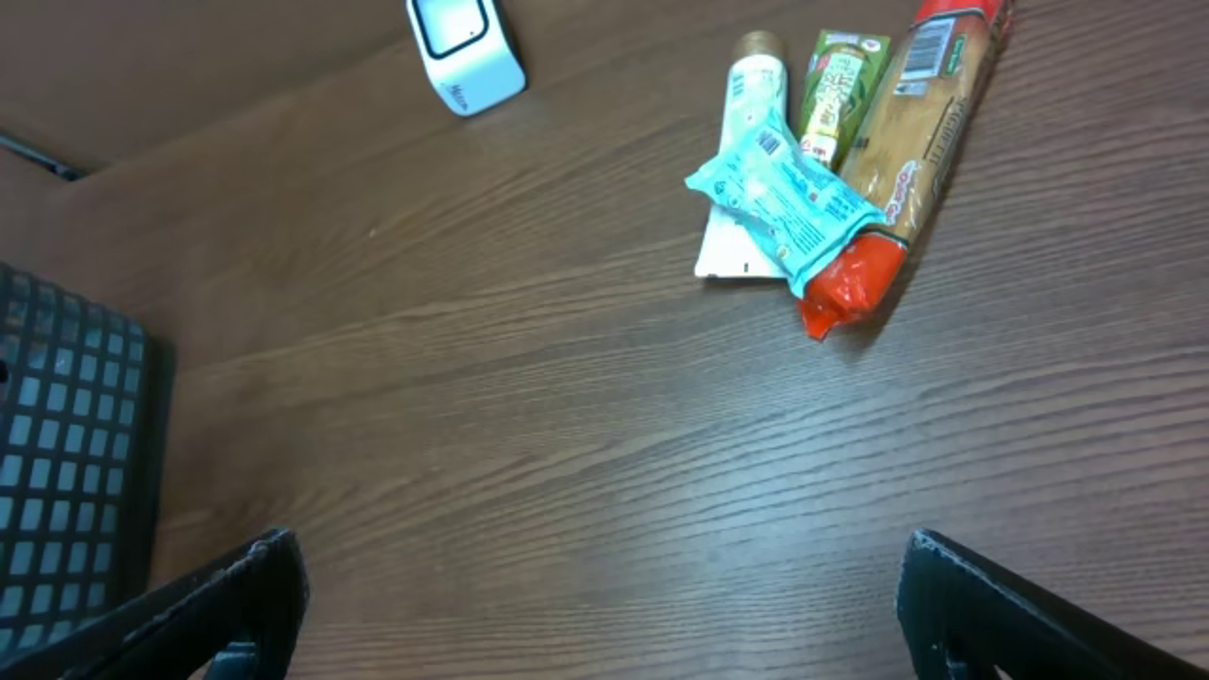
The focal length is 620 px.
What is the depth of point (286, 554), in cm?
9.1
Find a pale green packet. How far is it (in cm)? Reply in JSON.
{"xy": [762, 180], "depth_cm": 43.8}
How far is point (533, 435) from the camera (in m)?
0.515
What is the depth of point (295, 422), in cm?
62.0
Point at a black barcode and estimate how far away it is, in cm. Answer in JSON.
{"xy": [926, 57], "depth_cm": 43.9}
